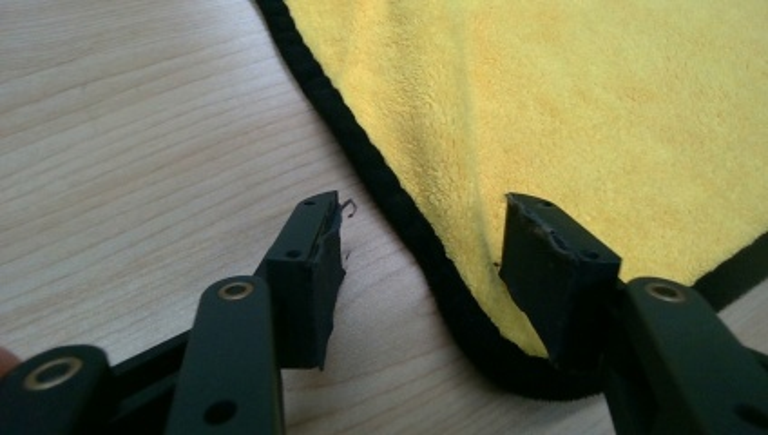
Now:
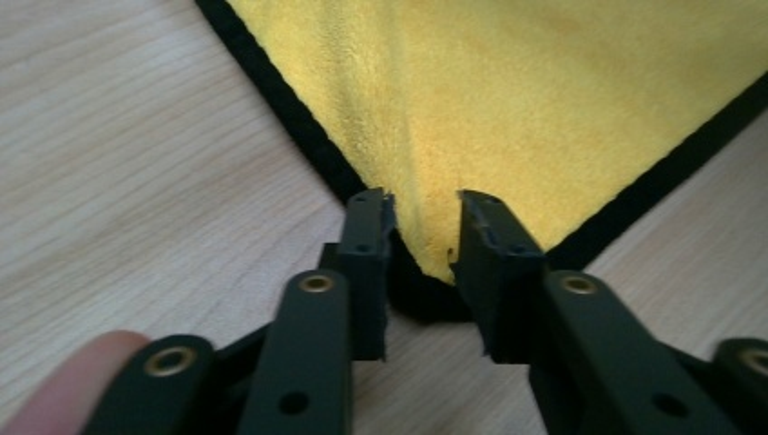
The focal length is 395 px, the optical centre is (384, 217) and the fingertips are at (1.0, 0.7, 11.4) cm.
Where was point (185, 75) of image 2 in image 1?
[230, 114]
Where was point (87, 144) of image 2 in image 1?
[123, 177]
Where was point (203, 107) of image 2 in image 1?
[243, 151]
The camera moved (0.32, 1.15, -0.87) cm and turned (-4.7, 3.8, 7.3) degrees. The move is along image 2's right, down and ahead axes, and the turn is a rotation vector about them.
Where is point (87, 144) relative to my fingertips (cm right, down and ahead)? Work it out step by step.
Match in image 1: (123, 177)
Lens distortion: small
Corrected for the turn = (123, 177) rotated by (4.7, -3.8, -7.3) degrees = (76, 179)
Shift in y = 179 - 144 = 35 px
Pixels from centre = 179 - 217 = -38 px
Depth = (focal length · move down - pixels from centre · move ahead) / shift = (395 · 1.15 - (-38) · (-0.87)) / 35 = (454.25 - 33.06) / 35 = 421.19 / 35 = 12.0 cm
Right of the camera = (x - centre x) · depth / focal length = (87 - 384) · 12.0 / 395 = -9.0 cm
Down from the camera = (y - centre y) · depth / focal length = (144 - 217) · 12.0 / 395 = -2.2 cm
Offset = (right, down, depth) - fingertips = (-9.0, -2.2, 12.0) - (1.0, 0.7, 11.4) = (-10.0, -2.9, 0.6) cm
Between the fingers? no
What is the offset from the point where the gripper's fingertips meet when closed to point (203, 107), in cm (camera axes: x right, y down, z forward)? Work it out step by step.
Match in image 1: (243, 151)
Lens distortion: small
Corrected for the turn = (243, 151) rotated by (4.7, -3.8, -7.3) degrees = (200, 136)
Shift in y = 136 - 107 = 29 px
Pixels from centre = 136 - 217 = -81 px
Depth = (focal length · move down - pixels from centre · move ahead) / shift = (395 · 1.15 - (-81) · (-0.87)) / 29 = (454.25 - 70.47) / 29 = 383.78 / 29 = 13.2 cm
Right of the camera = (x - centre x) · depth / focal length = (203 - 384) · 13.2 / 395 = -6.0 cm
Down from the camera = (y - centre y) · depth / focal length = (107 - 217) · 13.2 / 395 = -3.7 cm
Offset = (right, down, depth) - fingertips = (-6.0, -3.7, 13.2) - (1.0, 0.7, 11.4) = (-7.0, -4.4, 1.8) cm
Between the fingers? no
